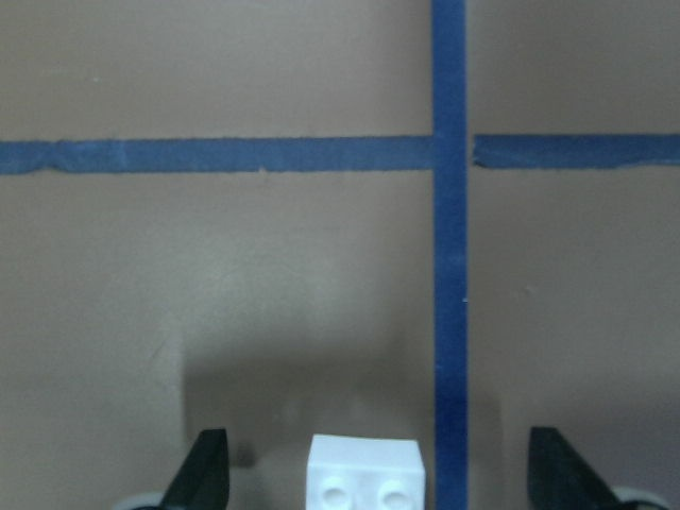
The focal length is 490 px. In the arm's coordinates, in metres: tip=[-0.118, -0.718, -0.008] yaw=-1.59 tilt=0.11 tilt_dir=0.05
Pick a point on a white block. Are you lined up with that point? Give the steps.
White block: pixel (355, 473)
Spot straight below the gripper: (381, 433)
Offset right in the image ≈ -0.009 m
Offset up in the image ≈ -0.003 m
Image right, in the arm's axes = (cos(yaw), sin(yaw)) = (cos(-1.59), sin(-1.59)) = (-0.019, -1.000)
Image up, in the arm's axes = (-sin(yaw), cos(yaw)) = (1.000, -0.019)
Move = offset right × image right + offset up × image up = -0.009 × (-0.019, -1.000) + (-0.003) × (1.000, -0.019) = (-0.003, 0.009) m
New position = tip + move = (-0.118, -0.718) + (-0.003, 0.009) = (-0.121, -0.709) m
Distance to move = √((-0.003)² + 0.009²) = 0.009 m
Lined up (within 0.02 m)? 0.009 < 0.02, so yes
